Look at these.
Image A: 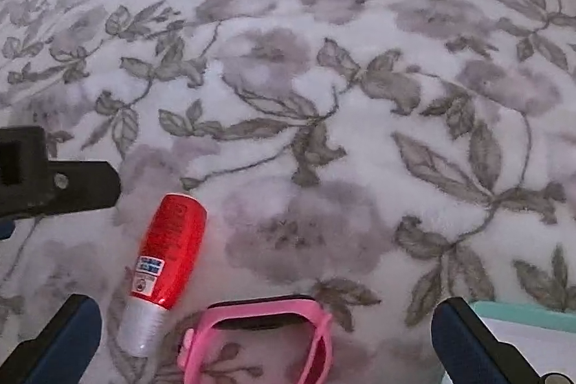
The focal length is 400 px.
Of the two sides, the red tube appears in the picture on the left.
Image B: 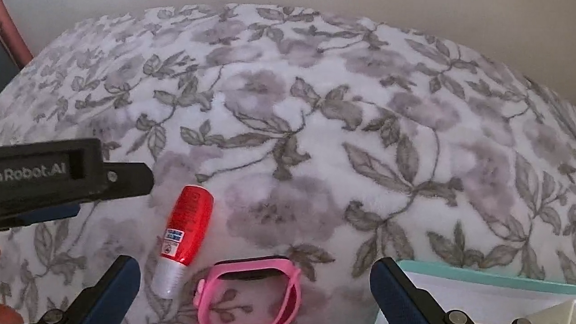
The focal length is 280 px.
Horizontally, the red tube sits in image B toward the left.
